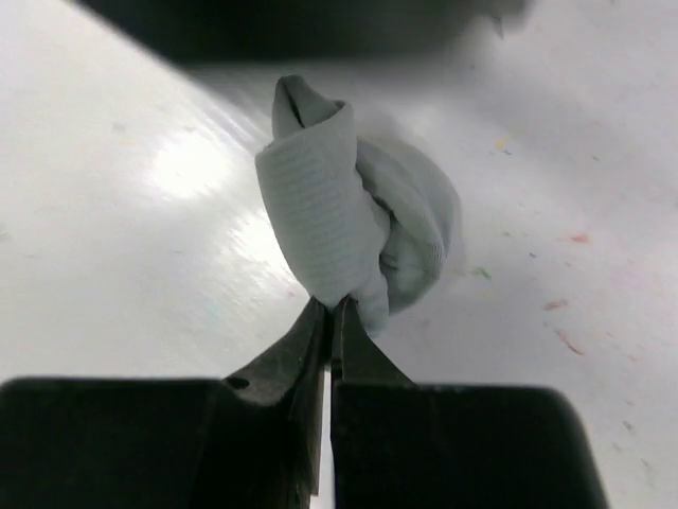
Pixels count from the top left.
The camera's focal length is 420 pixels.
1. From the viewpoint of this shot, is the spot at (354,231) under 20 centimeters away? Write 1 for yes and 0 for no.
1
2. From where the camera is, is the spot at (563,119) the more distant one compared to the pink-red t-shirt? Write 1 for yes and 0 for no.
I can't spot any pink-red t-shirt.
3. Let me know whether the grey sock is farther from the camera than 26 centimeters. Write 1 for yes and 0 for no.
0
